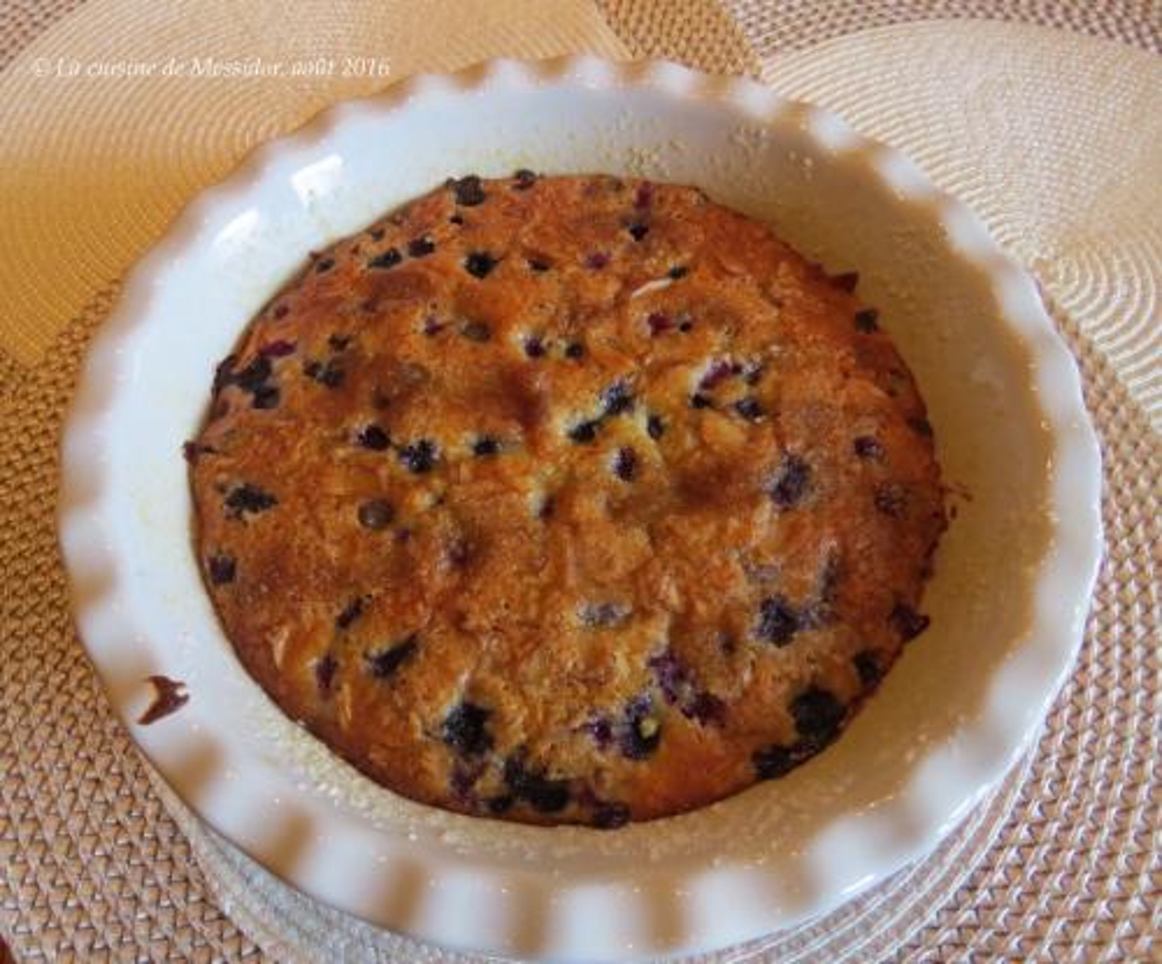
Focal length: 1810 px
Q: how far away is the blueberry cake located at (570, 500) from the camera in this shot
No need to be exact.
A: 49 cm
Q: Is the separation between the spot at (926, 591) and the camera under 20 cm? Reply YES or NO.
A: NO
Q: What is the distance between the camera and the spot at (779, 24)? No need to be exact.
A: 65 cm
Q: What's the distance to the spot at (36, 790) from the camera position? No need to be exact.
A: 50 cm
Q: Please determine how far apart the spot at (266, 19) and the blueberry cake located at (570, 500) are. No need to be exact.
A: 27 cm
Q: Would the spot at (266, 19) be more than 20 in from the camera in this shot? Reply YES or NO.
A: YES
